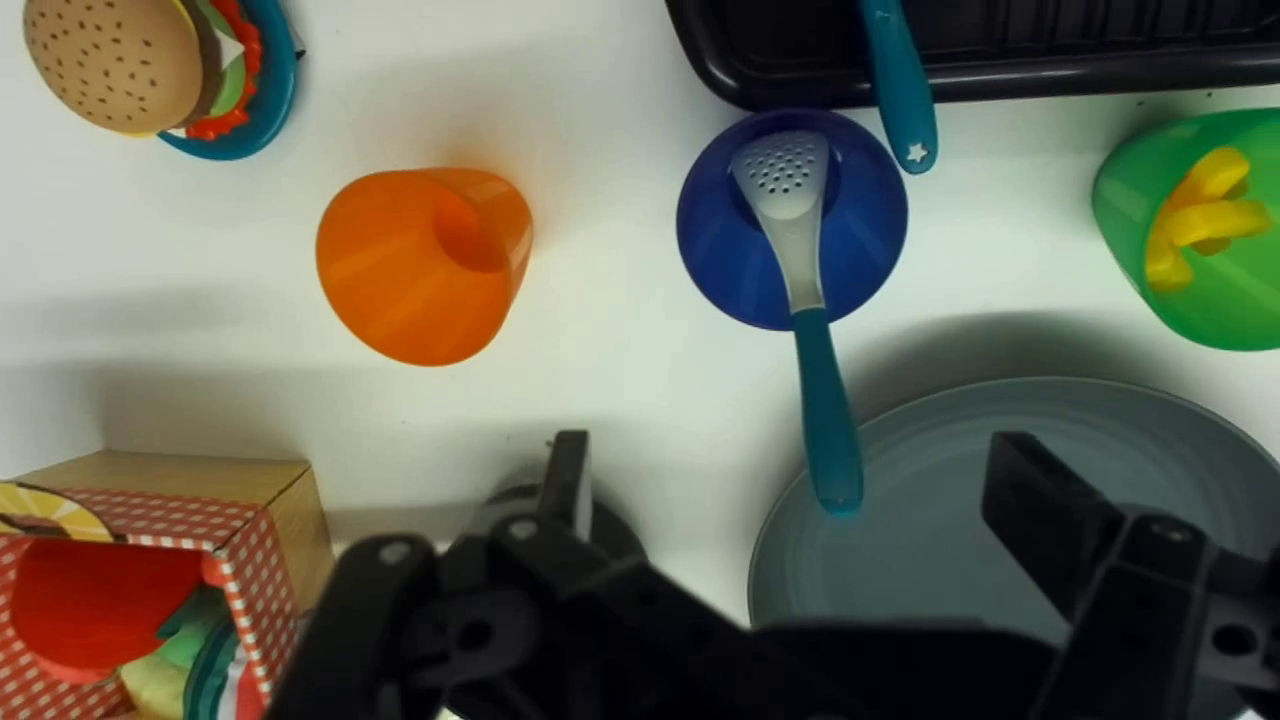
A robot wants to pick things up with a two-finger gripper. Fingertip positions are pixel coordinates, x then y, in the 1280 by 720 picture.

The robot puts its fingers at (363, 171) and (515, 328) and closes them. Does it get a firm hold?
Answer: Yes

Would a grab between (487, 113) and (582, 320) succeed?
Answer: No

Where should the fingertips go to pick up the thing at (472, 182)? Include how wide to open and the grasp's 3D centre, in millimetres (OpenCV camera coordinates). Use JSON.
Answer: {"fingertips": [[371, 161], [507, 333]], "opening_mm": 90, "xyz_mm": [-86, -48, 314]}

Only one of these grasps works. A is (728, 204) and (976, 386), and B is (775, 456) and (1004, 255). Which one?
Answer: B

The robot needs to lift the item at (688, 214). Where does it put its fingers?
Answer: [[614, 276], [867, 445]]

